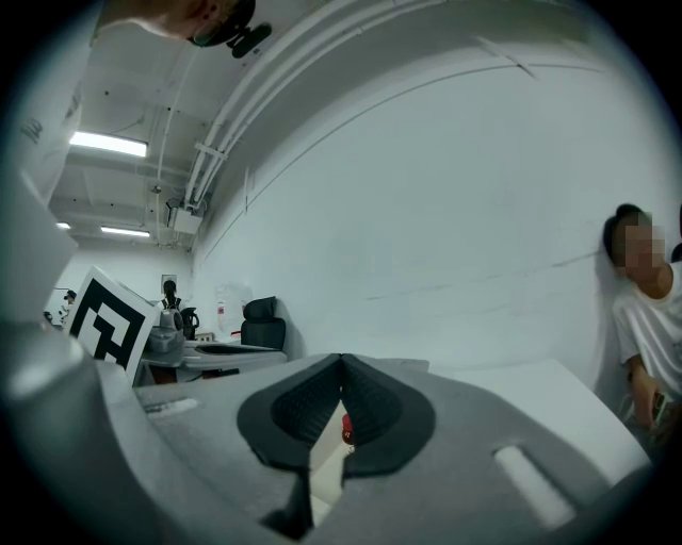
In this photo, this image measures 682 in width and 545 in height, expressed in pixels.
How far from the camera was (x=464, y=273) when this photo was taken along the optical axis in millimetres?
488

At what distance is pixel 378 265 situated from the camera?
0.674 metres

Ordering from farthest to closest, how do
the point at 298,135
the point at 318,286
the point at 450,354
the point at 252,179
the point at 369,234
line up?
the point at 252,179, the point at 298,135, the point at 318,286, the point at 369,234, the point at 450,354

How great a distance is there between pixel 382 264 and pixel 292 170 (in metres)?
1.013

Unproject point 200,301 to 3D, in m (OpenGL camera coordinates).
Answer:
(-2.903, -0.602, -2.643)

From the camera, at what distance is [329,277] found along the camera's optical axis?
0.813 m

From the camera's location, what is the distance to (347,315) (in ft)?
2.437

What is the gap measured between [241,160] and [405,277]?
276.1 cm

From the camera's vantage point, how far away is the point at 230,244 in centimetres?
166.7

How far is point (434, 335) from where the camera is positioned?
1.728 ft

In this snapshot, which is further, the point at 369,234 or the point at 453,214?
the point at 369,234

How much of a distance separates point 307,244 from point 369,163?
0.556 m

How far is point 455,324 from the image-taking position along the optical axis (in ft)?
1.605

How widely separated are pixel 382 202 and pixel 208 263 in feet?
9.821

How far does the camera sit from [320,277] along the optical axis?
0.848m

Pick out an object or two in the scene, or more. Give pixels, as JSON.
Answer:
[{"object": "red cap", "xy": [347, 427]}]

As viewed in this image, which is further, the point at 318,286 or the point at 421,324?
the point at 318,286

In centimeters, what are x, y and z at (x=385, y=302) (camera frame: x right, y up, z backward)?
(17.6, -12.6, -64.6)
